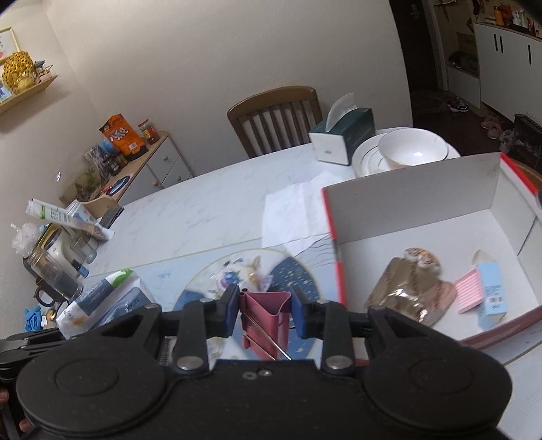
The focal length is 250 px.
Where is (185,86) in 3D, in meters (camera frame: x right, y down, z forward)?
(-0.400, -0.717, 1.060)

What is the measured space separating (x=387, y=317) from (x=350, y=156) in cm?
45.9

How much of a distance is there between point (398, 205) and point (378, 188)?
0.044 m

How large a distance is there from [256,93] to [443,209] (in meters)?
1.039

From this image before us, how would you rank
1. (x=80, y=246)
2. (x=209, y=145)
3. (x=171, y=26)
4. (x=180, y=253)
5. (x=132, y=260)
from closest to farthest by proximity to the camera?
(x=180, y=253)
(x=132, y=260)
(x=80, y=246)
(x=171, y=26)
(x=209, y=145)

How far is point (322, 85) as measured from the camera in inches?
40.97

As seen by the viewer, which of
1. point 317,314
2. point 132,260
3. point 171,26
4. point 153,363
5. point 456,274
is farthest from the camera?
point 171,26

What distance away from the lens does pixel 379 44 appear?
2.784 feet

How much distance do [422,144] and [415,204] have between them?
126mm

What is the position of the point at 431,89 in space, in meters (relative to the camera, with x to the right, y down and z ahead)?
(1.934, -1.658, 2.137)

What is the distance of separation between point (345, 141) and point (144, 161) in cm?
91.4

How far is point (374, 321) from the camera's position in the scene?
0.079m

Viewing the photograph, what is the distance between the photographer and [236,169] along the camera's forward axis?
0.649m

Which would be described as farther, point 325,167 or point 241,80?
point 241,80

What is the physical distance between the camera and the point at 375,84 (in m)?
0.998

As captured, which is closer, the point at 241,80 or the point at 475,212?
the point at 475,212

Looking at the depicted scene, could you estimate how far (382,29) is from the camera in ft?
2.576

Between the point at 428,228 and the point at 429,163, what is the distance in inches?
4.20

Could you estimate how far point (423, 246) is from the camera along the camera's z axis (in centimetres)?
30.5

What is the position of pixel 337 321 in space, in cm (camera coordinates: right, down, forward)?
(2.4, 3.1, 8.0)

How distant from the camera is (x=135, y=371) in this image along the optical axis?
0.047m

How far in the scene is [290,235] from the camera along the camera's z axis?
41.6cm

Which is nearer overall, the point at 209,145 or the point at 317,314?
the point at 317,314
